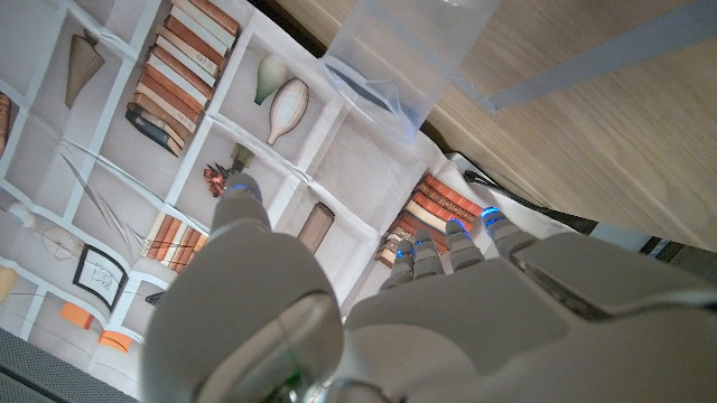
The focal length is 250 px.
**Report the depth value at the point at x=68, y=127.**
About 476 mm.

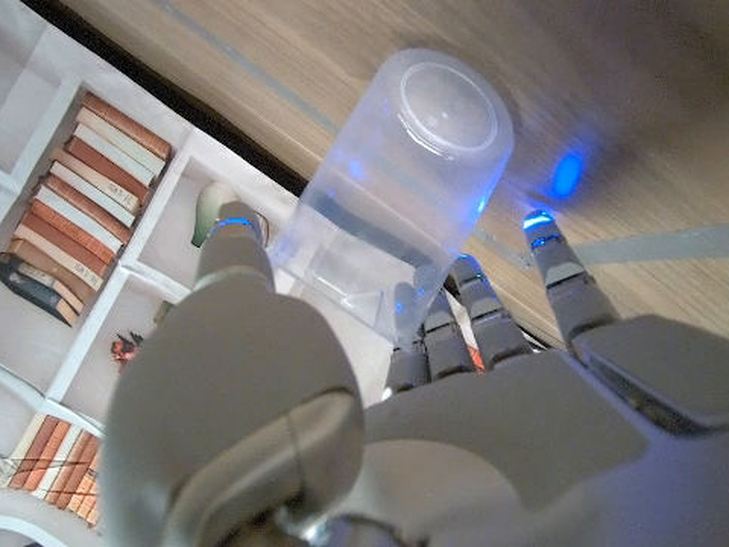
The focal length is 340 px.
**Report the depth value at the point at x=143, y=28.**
About 331 mm.

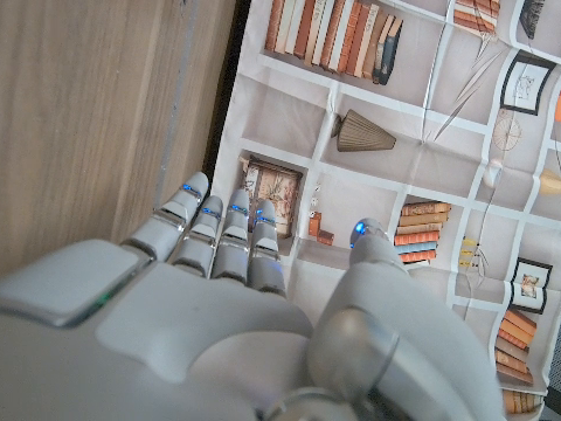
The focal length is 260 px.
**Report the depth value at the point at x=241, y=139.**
About 495 mm.

